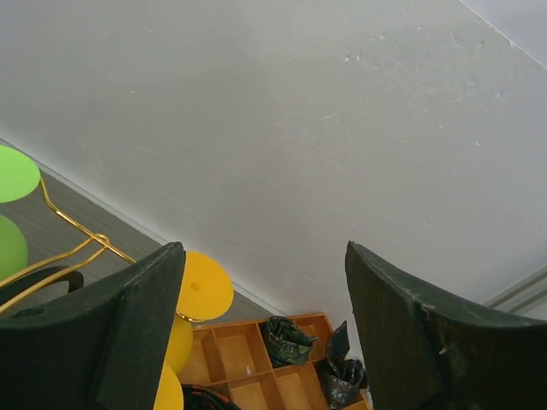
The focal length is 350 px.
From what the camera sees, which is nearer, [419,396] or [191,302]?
[419,396]

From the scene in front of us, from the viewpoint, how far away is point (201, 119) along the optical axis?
0.550 meters

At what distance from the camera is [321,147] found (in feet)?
1.737

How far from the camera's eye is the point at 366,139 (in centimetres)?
50.8

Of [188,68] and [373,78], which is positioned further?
[188,68]

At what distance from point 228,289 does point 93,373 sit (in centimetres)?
26.5

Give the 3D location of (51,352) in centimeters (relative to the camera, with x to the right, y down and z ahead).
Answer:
(-3.9, 2.6, 5.9)

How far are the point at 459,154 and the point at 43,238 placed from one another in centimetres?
64.9

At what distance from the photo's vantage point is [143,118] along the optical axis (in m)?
0.571

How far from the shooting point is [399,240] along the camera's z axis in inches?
22.73

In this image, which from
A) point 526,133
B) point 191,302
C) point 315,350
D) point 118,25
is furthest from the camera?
point 315,350

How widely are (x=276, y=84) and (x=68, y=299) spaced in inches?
18.20

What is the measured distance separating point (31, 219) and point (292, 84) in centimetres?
47.4

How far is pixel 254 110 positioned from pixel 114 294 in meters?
0.468

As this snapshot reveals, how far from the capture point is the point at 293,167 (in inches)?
21.91

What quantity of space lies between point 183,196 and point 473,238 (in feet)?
1.622

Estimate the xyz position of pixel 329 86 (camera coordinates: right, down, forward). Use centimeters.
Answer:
(7.9, -16.6, 48.4)

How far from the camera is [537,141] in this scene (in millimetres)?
459

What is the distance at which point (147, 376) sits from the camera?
0.105m

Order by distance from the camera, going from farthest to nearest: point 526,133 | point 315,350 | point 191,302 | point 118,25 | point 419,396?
point 315,350, point 118,25, point 526,133, point 191,302, point 419,396

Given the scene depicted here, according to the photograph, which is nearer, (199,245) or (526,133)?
(526,133)

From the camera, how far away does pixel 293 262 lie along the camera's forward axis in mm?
650

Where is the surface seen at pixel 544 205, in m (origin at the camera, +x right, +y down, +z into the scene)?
(0.390, 0.000, 0.497)
